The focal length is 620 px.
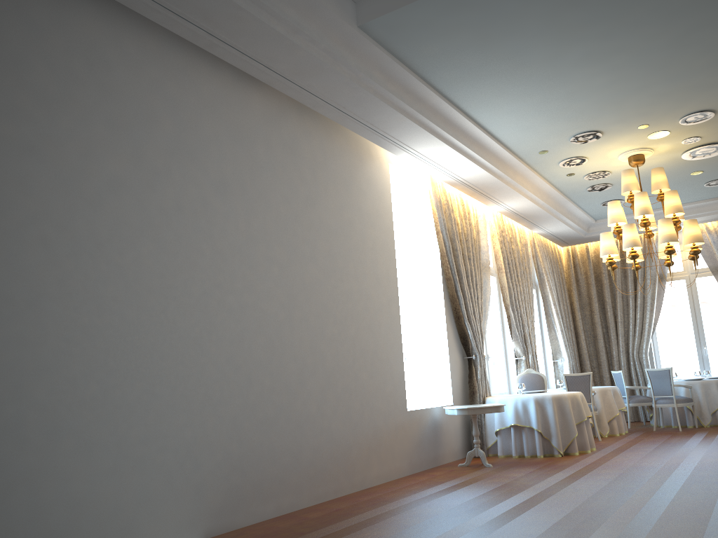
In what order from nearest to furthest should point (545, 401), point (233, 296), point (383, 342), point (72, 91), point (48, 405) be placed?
1. point (48, 405)
2. point (72, 91)
3. point (233, 296)
4. point (383, 342)
5. point (545, 401)

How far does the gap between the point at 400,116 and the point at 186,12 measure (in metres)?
2.81

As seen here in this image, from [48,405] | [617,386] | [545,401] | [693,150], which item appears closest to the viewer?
[48,405]

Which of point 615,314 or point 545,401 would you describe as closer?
point 545,401

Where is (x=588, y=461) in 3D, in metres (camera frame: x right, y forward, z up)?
(2.88, 7.79, -2.42)

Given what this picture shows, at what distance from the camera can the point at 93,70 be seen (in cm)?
467

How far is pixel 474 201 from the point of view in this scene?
35.2ft

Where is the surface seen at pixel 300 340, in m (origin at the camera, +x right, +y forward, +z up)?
(-0.59, 6.24, -0.72)

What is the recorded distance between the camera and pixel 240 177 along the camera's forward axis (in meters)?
5.87

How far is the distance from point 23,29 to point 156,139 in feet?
3.92

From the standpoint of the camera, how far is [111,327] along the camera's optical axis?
14.6ft

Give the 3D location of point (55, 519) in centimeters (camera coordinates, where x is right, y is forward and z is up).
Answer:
(-191, 391, -157)

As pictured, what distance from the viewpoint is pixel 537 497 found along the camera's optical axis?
570cm

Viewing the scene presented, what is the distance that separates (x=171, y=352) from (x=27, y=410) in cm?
119

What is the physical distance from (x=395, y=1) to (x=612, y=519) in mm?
4592

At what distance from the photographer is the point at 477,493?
6105 mm

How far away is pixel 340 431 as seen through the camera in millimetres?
6574

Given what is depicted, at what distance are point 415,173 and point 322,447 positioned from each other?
4.44 meters

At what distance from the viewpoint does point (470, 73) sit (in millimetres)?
6664

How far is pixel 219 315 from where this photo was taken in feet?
17.6

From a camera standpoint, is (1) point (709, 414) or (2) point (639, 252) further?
(1) point (709, 414)

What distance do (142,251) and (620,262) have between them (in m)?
11.9

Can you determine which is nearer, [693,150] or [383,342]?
[383,342]
